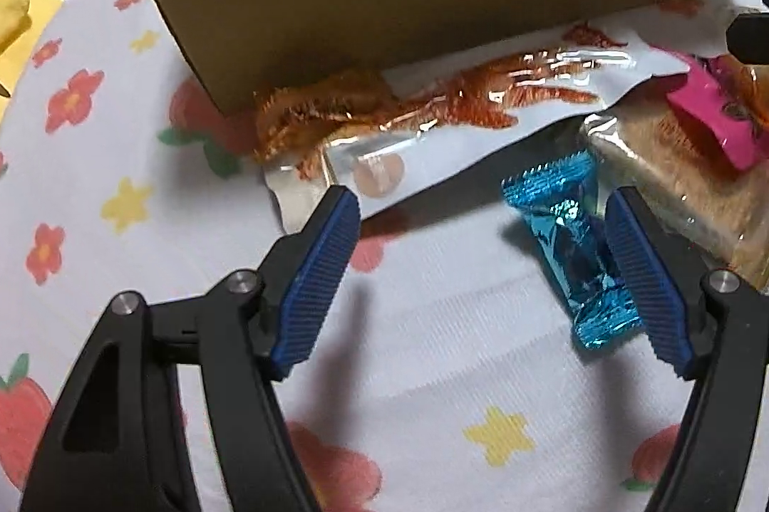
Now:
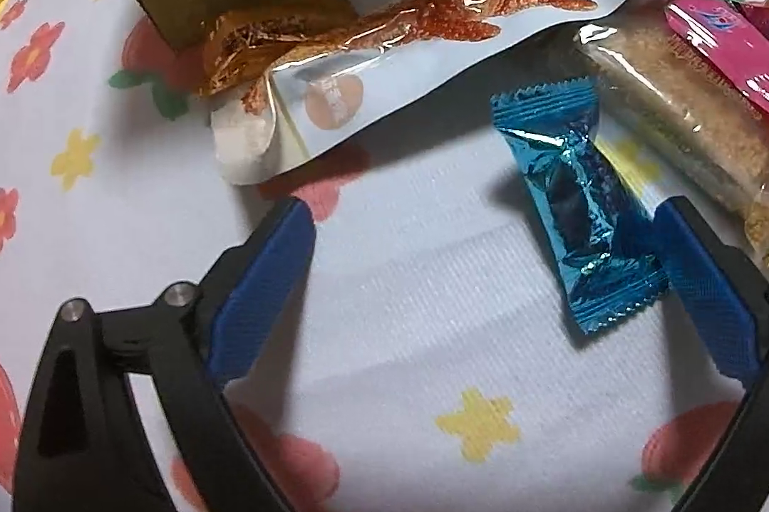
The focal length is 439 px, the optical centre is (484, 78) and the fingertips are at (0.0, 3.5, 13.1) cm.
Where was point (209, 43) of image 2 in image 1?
[263, 113]
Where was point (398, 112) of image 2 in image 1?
[434, 187]
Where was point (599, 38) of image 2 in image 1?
[601, 128]
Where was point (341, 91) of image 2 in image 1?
[385, 166]
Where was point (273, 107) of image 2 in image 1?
[326, 177]
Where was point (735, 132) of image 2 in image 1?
[716, 194]
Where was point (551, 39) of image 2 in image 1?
[560, 131]
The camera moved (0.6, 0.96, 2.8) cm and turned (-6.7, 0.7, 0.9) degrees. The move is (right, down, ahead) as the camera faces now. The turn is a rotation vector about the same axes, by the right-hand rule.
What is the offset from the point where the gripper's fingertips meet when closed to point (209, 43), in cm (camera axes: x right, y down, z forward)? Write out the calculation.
Match in image 1: (263, 113)
Lens distortion: too large to triangulate
Estimated depth ≈ 13.2 cm
Right of the camera ≈ -9.7 cm
Down from the camera ≈ -1.3 cm
From the fingertips = (right, down, depth) − fingertips = (-9.7, -1.3, 13.2) − (0.0, 3.5, 13.1) = (-9.7, -4.8, 0.1) cm
Would closing now pinch that exact spot? no
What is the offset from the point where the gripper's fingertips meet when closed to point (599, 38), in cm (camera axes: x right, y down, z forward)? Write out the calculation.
Match in image 1: (601, 128)
Lens distortion: too large to triangulate
Estimated depth ≈ 12.7 cm
Right of the camera = (x − centre x) × depth / focal length = (599 − 484) × 12.7 / 439 = 3.3 cm
Down from the camera = (y − centre y) × depth / focal length = (38 − 78) × 12.7 / 439 = -1.2 cm
From the fingertips = (right, down, depth) − fingertips = (3.3, -1.2, 12.7) − (0.0, 3.5, 13.1) = (3.3, -4.7, -0.4) cm
Would closing now pinch that exact spot? no
